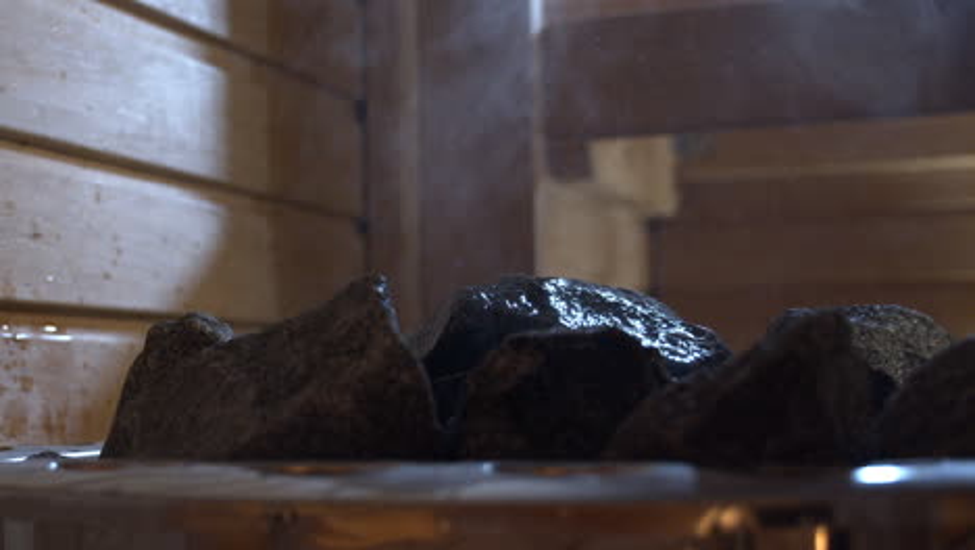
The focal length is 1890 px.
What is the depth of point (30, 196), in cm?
104.3
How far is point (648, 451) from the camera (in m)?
0.665
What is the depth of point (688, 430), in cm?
66.1
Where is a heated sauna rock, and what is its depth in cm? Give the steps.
Pixel: (278, 390)
Edge pixels: (119, 403), (423, 378)
Size in pixels = √((423 - 119)² + (403 - 378)²) = 305 px
Actual size ≈ 11.5 cm
Distance = focal length · actual size / size in pixels = 1890 · 11.5 / 305 = 71.3 cm
